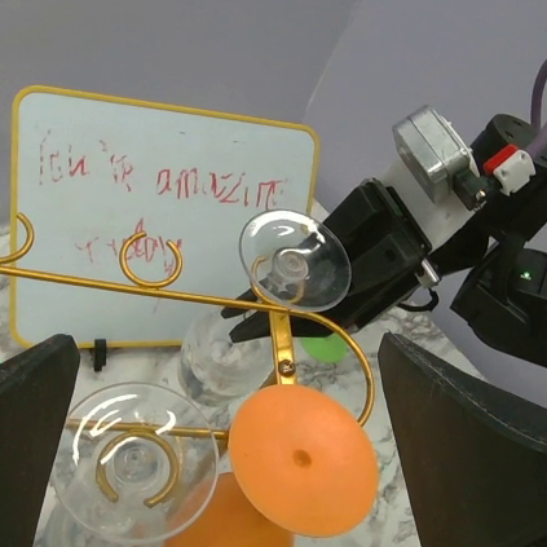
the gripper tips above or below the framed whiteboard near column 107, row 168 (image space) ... below
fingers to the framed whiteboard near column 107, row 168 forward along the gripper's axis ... 0.365 meters
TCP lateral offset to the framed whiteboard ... left: 0.148 meters
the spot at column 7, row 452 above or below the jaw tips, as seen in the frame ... below
